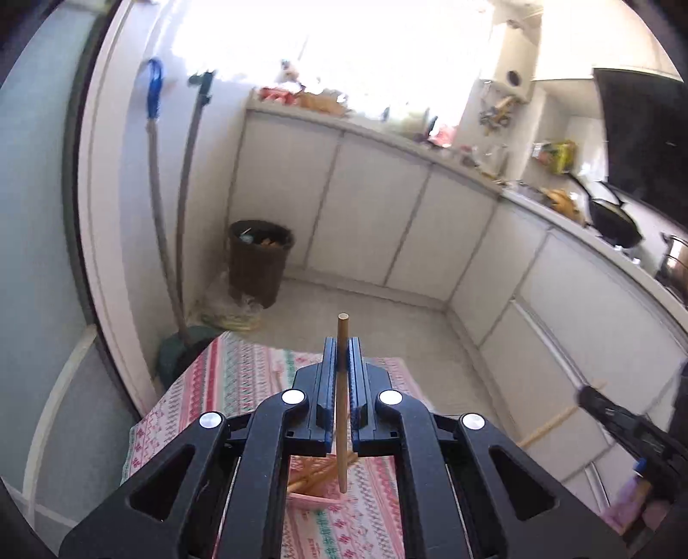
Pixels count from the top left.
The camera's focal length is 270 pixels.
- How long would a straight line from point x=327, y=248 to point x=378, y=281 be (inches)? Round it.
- 12 inches
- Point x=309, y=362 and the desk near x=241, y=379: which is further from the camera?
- point x=309, y=362
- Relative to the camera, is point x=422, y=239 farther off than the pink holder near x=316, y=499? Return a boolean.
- true
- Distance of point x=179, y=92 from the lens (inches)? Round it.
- 15 inches
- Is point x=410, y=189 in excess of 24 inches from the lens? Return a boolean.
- true
